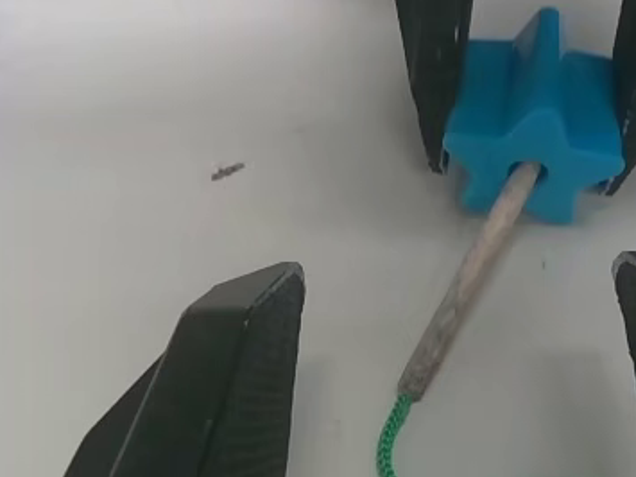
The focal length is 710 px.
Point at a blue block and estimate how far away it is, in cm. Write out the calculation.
Location: (532, 138)
Edge pixels: (444, 131), (615, 107)
Size in the image = √((615 - 444)² + (131 - 107)²) = 173 px
Actual size ≈ 3.0 cm
Distance = focal length × actual size / size in the image = 710 × 3.0 / 173 = 12.3 cm
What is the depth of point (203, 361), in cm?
6.8
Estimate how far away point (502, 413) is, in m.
0.112
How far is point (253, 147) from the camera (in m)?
0.149
